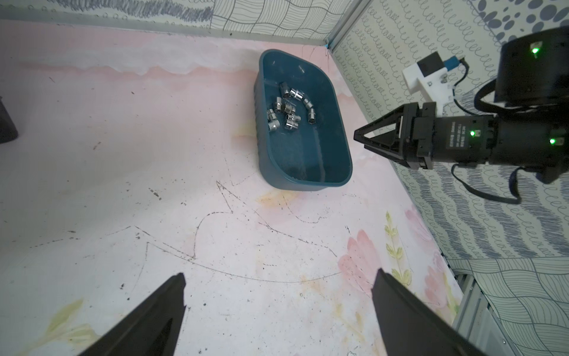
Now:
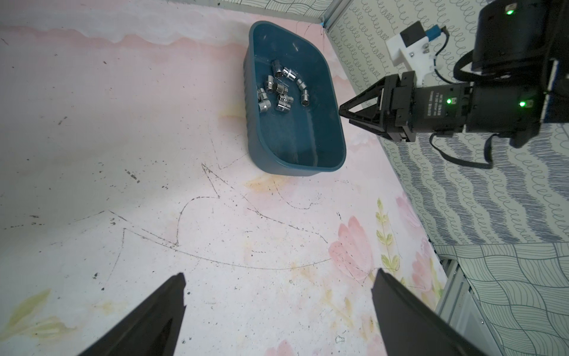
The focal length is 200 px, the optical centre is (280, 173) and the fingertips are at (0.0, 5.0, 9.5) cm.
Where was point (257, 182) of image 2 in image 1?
[267, 197]
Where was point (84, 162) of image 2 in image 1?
[113, 181]
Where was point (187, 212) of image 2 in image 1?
[203, 227]
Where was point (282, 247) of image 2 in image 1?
[293, 261]
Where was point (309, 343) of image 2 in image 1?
out of view
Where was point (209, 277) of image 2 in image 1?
[224, 289]
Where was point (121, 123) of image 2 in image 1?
[146, 146]
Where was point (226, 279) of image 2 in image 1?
[239, 291]
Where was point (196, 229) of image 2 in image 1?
[212, 242]
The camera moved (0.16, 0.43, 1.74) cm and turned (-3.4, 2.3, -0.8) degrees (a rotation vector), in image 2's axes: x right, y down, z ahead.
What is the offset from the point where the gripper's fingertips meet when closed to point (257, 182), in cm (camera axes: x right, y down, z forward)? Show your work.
In image 1: (267, 197)
Lens distortion: small
With the camera's turn undone = (267, 197) rotated by (3.4, -2.3, 0.8) degrees = (259, 185)
Disparity in y = 185 - 182 = 3 px, too small to triangulate
Estimated depth ≈ 31.0 cm
Right of the camera = (x - centre x) * depth / focal length = (257 - 280) * 31.0 / 200 = -3.6 cm
Down from the camera = (y - centre y) * depth / focal length = (182 - 173) * 31.0 / 200 = 1.4 cm
From the fingertips = (right, down, depth) - fingertips = (-3.6, 1.4, 31.0) - (0.0, 5.0, 9.5) = (-3.6, -3.6, 21.5) cm
Between the fingers? no
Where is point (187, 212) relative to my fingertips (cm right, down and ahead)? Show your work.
In image 1: (203, 227)
Lens distortion: small
With the camera's turn undone = (203, 227) rotated by (3.4, -2.3, 0.8) degrees = (194, 214)
Disparity in x = 194 - 187 = 7 px, too small to triangulate
Estimated depth ≈ 24.9 cm
Right of the camera ≈ -11.6 cm
Down from the camera ≈ 4.6 cm
From the fingertips = (right, down, depth) - fingertips = (-11.6, 4.6, 24.9) - (0.0, 5.0, 9.5) = (-11.6, -0.4, 15.4) cm
Between the fingers? no
